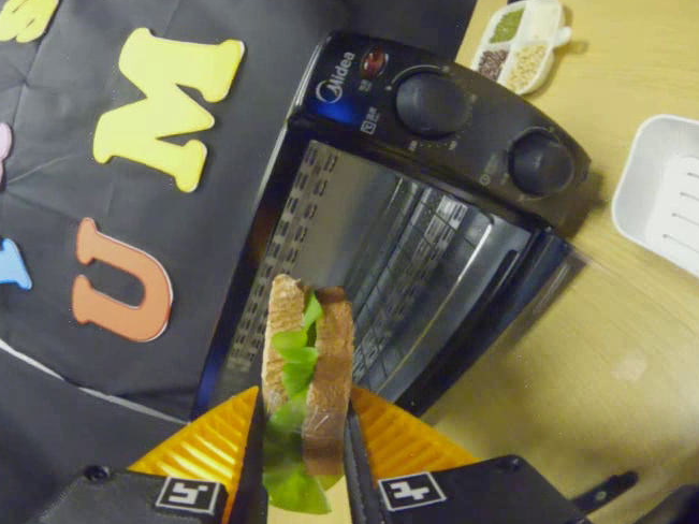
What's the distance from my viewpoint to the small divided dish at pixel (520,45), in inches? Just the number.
10.4
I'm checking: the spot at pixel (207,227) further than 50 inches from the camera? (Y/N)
N
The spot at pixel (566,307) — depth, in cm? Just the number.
18.9
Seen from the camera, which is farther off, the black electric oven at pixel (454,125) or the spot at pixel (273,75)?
spot at pixel (273,75)
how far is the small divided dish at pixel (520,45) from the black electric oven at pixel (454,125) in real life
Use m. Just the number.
0.254
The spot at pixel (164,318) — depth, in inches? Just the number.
26.8
